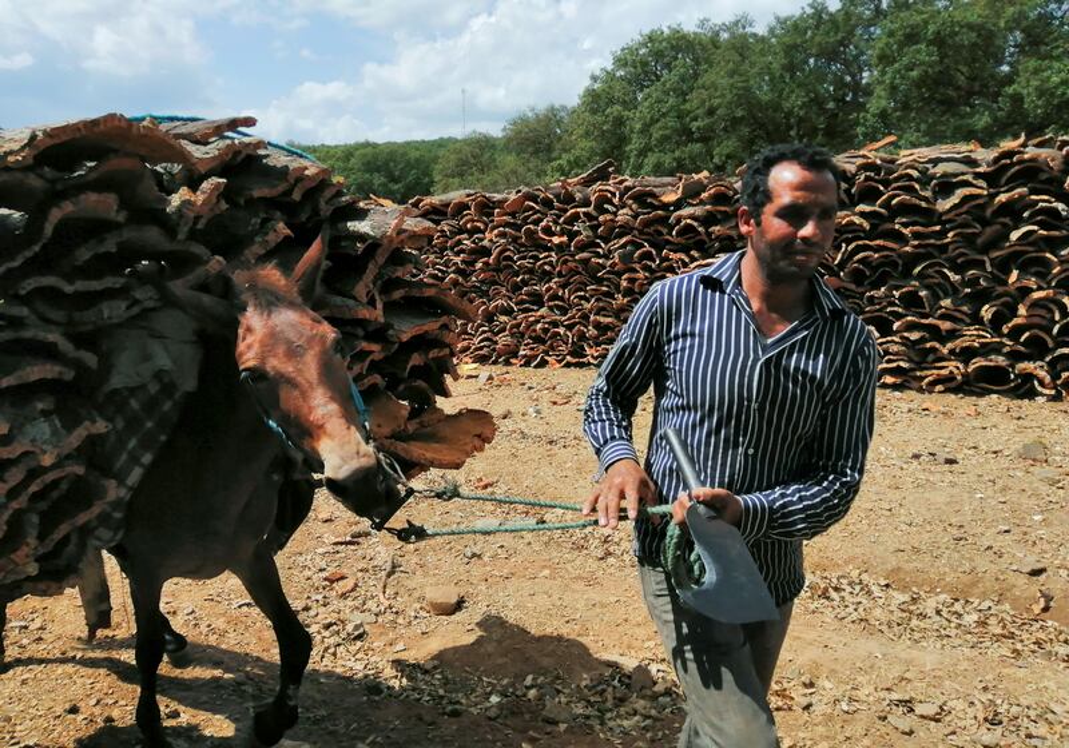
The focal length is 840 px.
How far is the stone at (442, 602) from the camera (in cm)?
508.6
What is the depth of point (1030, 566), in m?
5.305
